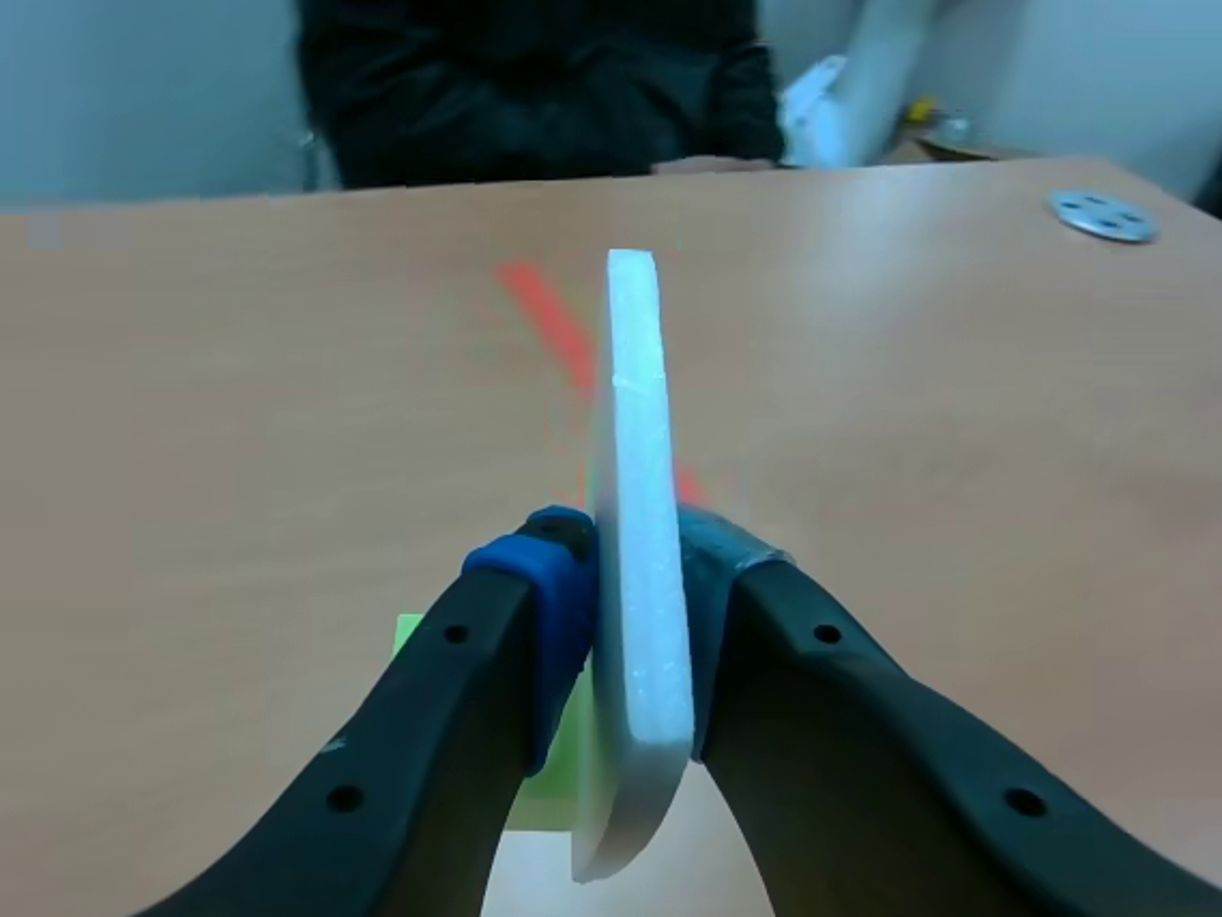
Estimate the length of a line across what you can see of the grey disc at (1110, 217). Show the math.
Actual size: about 7.8 cm
Edge pixels: (1048, 202), (1158, 230)
Size in the image = sqrt((1158 - 1048)^2 + (230 - 202)^2) = 114 px
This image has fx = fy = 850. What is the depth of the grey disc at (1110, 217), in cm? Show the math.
Distance from the camera = focal length * actual size / size in the image = 850 * 7.8 / 114 = 58.2 cm
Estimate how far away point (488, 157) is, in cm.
72.0
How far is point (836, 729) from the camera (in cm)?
8.2
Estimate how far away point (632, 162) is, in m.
0.77
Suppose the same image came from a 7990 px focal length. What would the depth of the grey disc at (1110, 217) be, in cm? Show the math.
Distance from the camera = focal length * actual size / size in the image = 7990 * 7.8 / 114 = 546.7 cm
